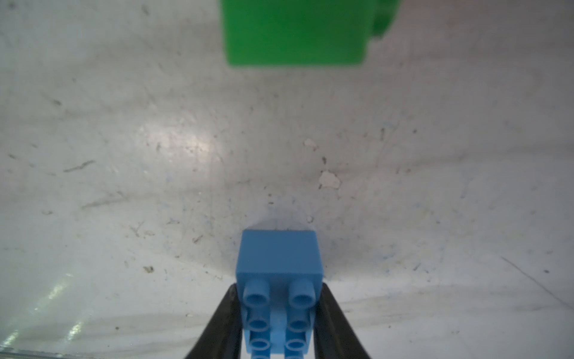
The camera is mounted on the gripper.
camera distance: point 284,334 less than point 489,308? (Y/N)
Y

For this image, determine the depth of point 353,219.
0.084 metres, roughly.

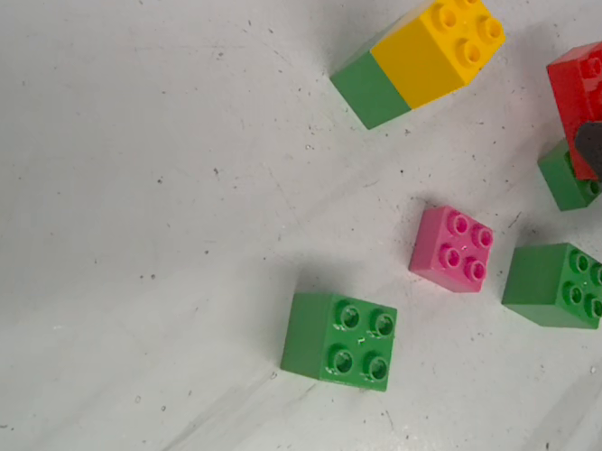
For this image, determine the depth of point 493,238.
0.299 metres, roughly.

